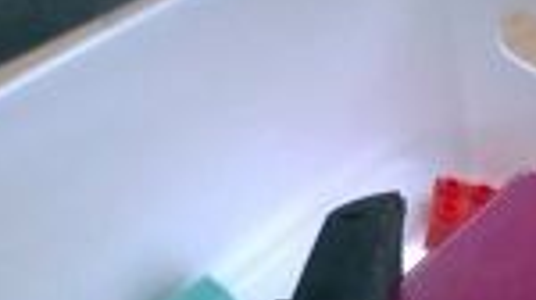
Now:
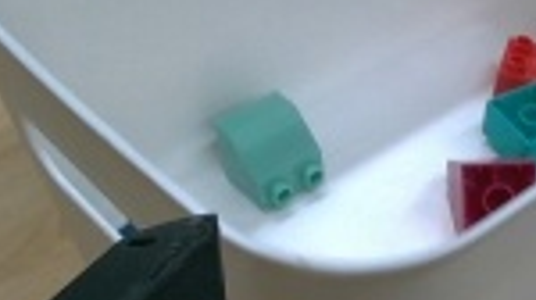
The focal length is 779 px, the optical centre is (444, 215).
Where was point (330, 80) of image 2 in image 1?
[258, 242]
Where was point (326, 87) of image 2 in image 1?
[254, 251]
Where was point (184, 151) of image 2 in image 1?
out of view
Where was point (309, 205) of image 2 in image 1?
out of view
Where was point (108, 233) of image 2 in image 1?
out of view
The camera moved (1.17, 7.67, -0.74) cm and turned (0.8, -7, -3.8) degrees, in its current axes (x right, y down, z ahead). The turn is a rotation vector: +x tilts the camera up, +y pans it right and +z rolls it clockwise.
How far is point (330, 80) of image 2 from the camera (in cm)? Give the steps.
In image 1: (258, 242)
Lens distortion: small
Corrected for the turn = (258, 242) rotated by (-0.8, 7, 3.8) degrees = (354, 243)
Disparity in y = 243 - 80 = 163 px
Pixels from centre = 243 - 215 = 28 px
Depth = (focal length · move down - pixels from centre · move ahead) / disparity = (779 · 7.67 - 28 · (-0.74)) / 163 = (5974.93 - (-20.72)) / 163 = 5995.65 / 163 = 36.8 cm
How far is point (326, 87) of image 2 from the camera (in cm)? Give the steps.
In image 1: (254, 251)
Lens distortion: small
Corrected for the turn = (254, 251) rotated by (-0.8, 7, 3.8) degrees = (350, 252)
Disparity in y = 252 - 87 = 165 px
Pixels from centre = 252 - 215 = 37 px
Depth = (focal length · move down - pixels from centre · move ahead) / disparity = (779 · 7.67 - 37 · (-0.74)) / 165 = (5974.93 - (-27.38)) / 165 = 6002.31 / 165 = 36.4 cm
